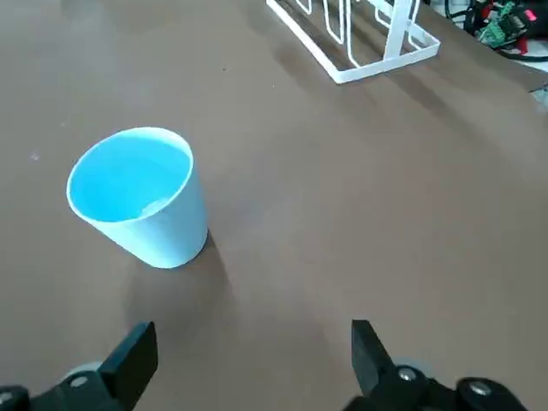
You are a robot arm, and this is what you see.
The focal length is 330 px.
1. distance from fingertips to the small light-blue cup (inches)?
5.9
